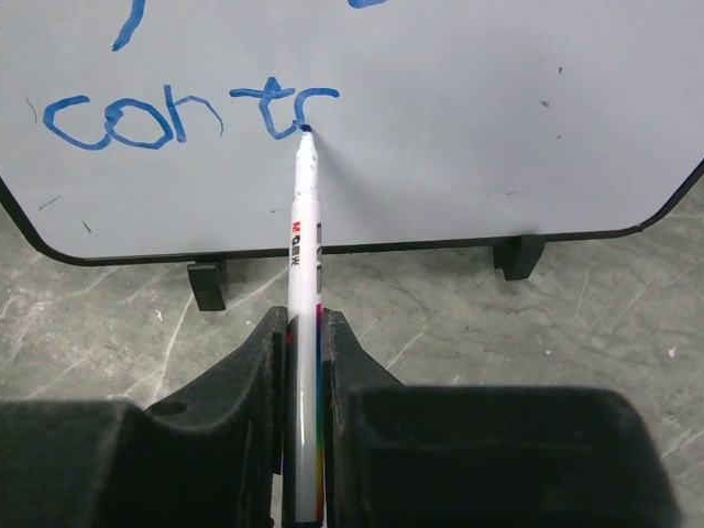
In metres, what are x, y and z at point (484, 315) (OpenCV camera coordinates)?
(0.074, 0.029, 0.272)

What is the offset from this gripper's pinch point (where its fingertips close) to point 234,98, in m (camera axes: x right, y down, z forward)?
(-0.026, -0.074, 0.009)

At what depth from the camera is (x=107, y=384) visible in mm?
239

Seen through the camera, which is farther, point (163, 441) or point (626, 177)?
point (626, 177)

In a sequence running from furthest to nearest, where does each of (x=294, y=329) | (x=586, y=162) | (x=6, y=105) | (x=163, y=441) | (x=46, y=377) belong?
(x=46, y=377), (x=586, y=162), (x=6, y=105), (x=294, y=329), (x=163, y=441)

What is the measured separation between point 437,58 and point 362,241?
0.094 m

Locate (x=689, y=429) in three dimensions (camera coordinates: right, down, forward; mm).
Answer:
(202, 99, 294)

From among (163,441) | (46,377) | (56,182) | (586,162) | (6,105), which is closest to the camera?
(163,441)

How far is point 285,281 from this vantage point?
253mm

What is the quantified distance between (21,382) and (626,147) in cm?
30.1

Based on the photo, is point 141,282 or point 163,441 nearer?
point 163,441

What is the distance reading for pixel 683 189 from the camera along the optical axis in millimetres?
226

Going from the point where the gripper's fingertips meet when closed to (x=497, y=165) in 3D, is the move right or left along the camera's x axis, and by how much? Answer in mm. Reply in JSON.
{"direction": "right", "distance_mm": 73}

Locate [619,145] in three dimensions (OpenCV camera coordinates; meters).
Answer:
(0.108, -0.048, 0.198)

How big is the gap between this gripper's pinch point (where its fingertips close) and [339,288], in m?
0.109

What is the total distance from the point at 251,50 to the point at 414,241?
119 millimetres

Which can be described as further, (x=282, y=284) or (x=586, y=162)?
(x=282, y=284)

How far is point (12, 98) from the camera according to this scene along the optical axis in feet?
0.481

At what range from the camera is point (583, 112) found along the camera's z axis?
0.182m

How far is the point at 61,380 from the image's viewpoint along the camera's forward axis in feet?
0.770

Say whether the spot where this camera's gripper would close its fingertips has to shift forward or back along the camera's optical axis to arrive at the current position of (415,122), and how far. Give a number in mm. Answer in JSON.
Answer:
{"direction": "forward", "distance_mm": 26}

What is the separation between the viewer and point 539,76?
0.166 meters

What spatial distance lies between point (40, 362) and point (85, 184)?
112mm

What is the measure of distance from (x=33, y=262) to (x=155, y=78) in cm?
14.2

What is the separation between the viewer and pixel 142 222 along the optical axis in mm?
199

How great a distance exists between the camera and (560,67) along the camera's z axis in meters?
0.164

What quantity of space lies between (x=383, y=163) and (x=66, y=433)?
168mm
